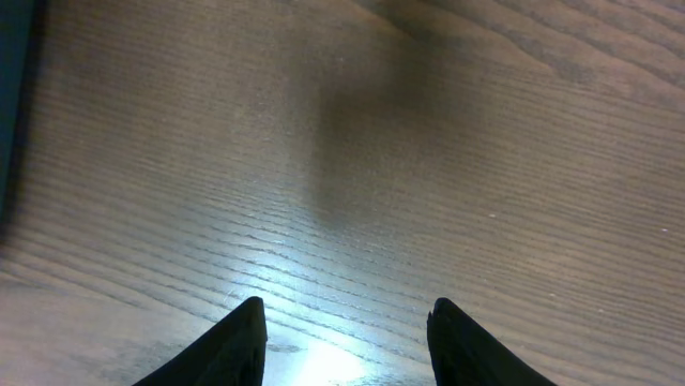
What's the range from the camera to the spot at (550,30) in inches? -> 7.4
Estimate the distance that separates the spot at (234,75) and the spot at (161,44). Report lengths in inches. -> 1.7
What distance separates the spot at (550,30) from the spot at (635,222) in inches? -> 4.7
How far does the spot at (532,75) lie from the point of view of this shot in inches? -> 7.5
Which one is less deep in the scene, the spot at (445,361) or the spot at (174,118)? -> spot at (445,361)
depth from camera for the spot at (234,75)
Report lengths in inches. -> 7.3
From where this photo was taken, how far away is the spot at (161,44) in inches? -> 7.2
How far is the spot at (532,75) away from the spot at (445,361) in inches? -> 6.8
